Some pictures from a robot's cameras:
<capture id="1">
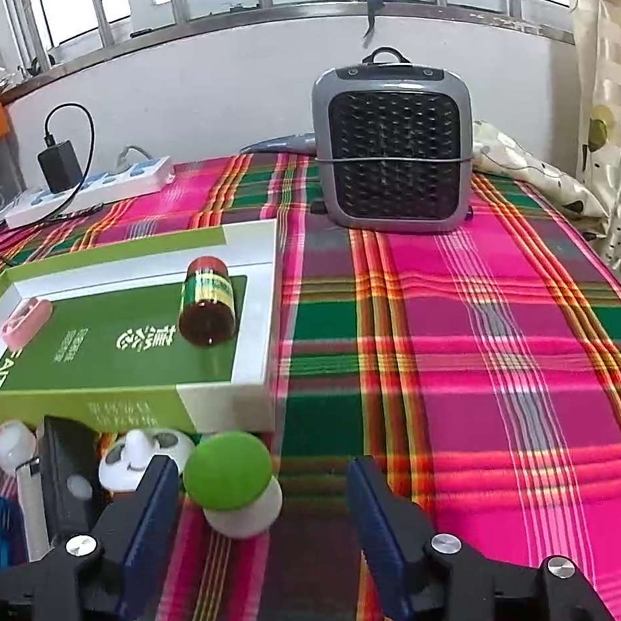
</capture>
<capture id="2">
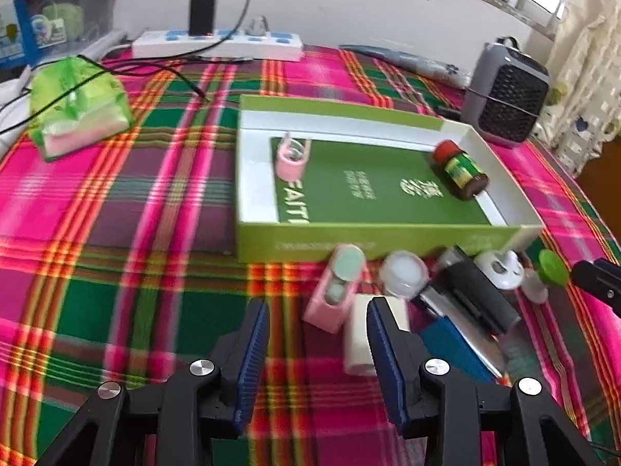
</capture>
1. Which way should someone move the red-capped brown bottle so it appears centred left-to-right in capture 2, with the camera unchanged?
left
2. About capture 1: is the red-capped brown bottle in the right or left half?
left
